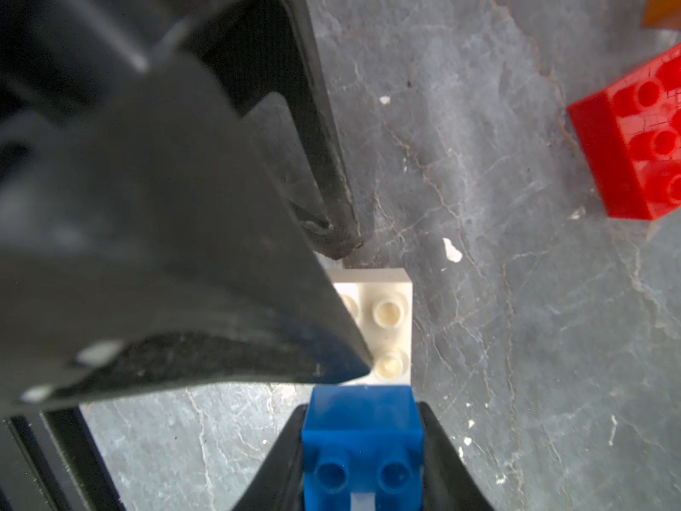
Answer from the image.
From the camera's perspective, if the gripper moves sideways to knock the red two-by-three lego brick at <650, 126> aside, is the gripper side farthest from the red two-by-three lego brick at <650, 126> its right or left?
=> left
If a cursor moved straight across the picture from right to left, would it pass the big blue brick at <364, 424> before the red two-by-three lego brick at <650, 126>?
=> no
